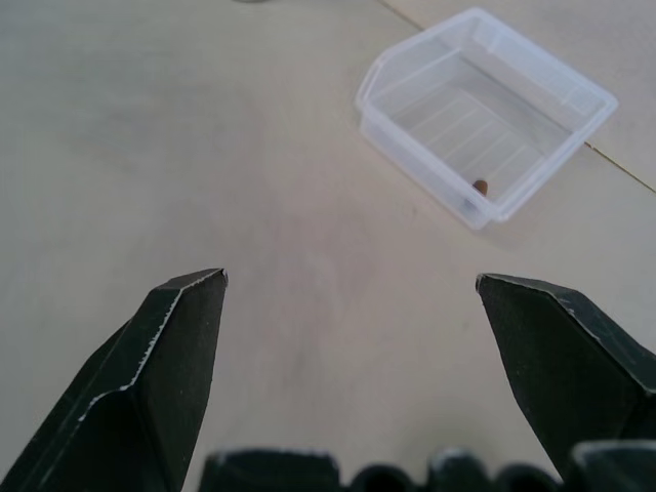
Question: is the box at pixel (484,110) closer than 0.2 m to the camera
Answer: no

Question: camera to pixel (218,107) distance pls
(Unit: meters) Tell me briefly.
Answer: About 0.233 m from the camera.

Question: Distance, the box at pixel (484,110) to pixel (611,409) in meters? Tell me briefly.
Answer: About 0.256 m apart.

Question: Compare pixel (611,409) with pixel (123,139): which one is closer to the camera? Tell me briefly.
Answer: pixel (611,409)

Question: Is pixel (466,171) nearer to the point the photo was taken from than pixel (530,114)?
Answer: yes

Question: Which is farther from the spot the photo was taken from, pixel (506,208) or pixel (281,326)? Tell me briefly.
Answer: Pixel (506,208) is deeper.

Question: Between pixel (123,139) and pixel (530,114), how far is it in meters? Tell me briefly.
Answer: Somewhere around 0.263 m.

